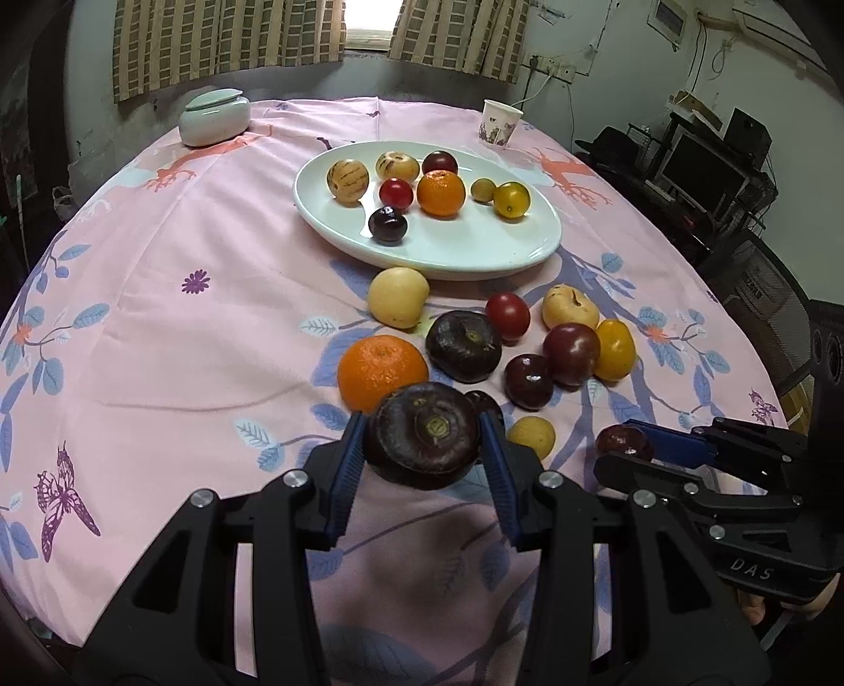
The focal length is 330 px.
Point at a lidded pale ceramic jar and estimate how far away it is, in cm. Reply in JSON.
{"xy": [214, 116], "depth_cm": 35.9}
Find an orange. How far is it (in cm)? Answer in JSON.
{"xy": [380, 370], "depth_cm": 14.9}
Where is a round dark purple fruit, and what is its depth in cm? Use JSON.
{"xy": [424, 446], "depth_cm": 10.4}
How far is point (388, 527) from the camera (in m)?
0.13
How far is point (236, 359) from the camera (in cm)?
17.0
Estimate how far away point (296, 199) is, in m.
0.23
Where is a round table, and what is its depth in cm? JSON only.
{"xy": [159, 296], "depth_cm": 18.8}
